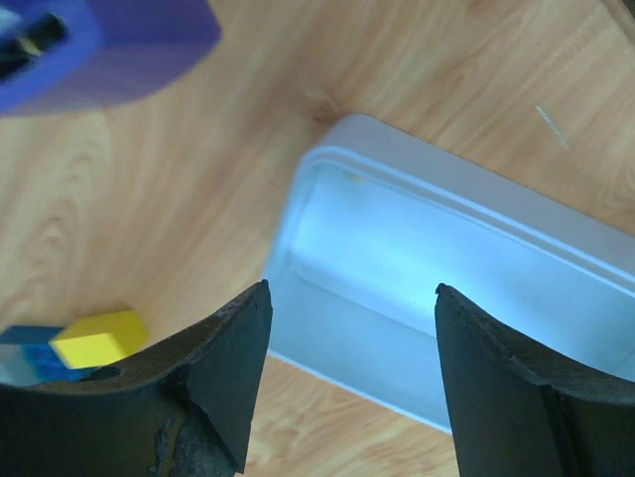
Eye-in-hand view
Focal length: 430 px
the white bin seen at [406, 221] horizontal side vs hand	right
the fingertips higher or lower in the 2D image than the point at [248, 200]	lower
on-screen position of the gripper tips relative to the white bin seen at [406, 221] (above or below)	below
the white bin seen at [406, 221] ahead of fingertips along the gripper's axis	64 mm
